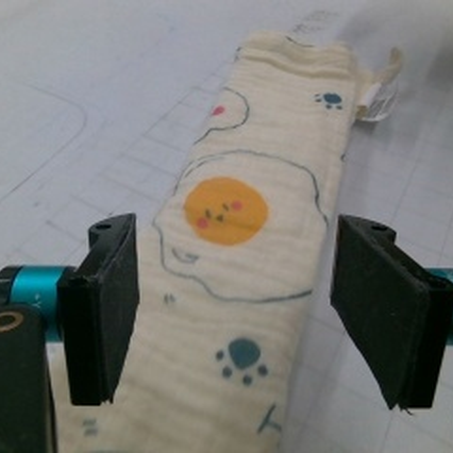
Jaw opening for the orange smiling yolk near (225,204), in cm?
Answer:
3.4cm.
